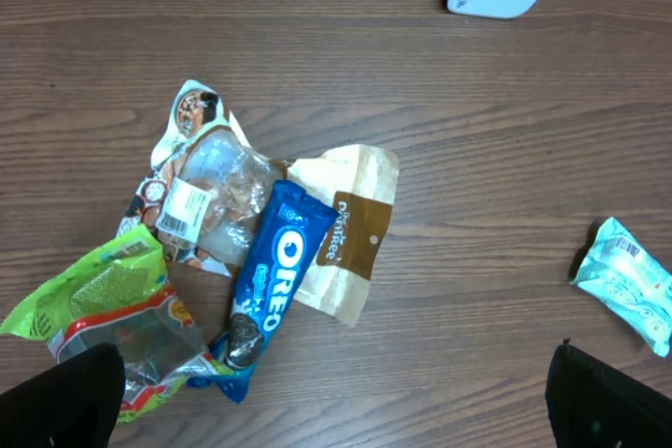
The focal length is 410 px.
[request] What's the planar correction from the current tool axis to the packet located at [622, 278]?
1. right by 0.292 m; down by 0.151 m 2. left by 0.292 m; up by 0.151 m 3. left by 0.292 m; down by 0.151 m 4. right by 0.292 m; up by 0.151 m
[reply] 1
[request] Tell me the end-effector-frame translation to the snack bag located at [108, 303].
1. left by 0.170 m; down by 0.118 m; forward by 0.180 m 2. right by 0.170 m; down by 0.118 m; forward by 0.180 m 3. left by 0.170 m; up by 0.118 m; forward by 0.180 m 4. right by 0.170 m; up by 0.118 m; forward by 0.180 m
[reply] 1
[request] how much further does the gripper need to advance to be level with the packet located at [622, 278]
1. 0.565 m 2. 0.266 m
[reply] 2
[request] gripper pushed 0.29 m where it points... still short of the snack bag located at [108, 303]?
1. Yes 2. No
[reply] 2
